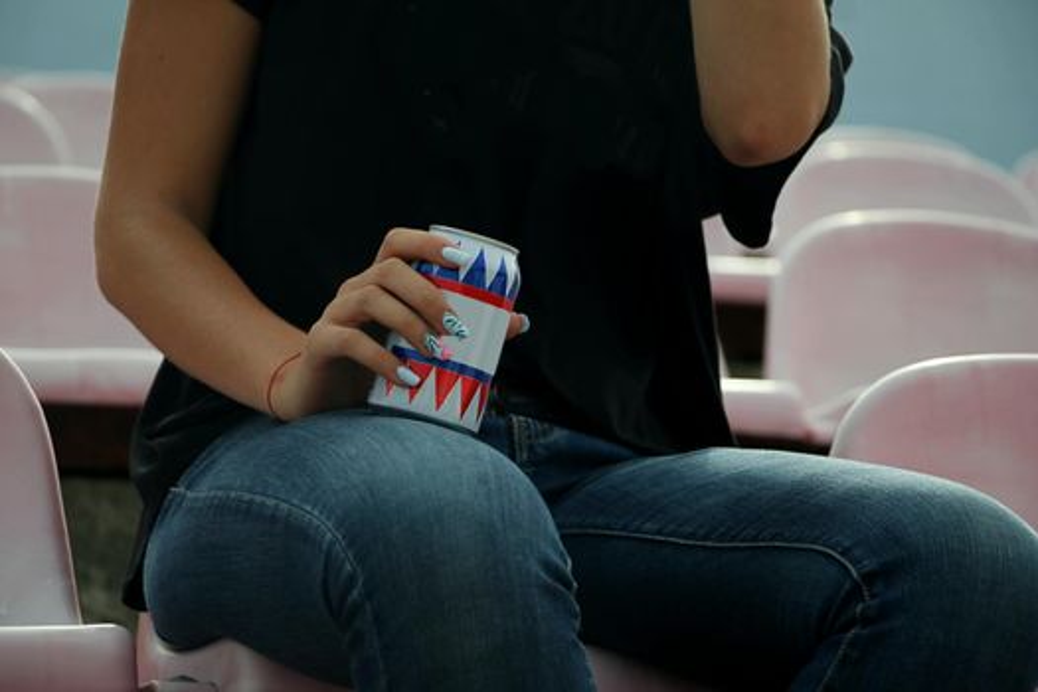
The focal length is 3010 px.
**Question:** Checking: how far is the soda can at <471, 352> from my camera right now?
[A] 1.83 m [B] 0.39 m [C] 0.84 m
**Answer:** A

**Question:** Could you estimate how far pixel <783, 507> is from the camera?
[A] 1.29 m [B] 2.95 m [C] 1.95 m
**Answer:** C

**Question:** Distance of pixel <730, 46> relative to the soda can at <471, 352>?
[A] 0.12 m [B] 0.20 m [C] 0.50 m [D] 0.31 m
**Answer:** D

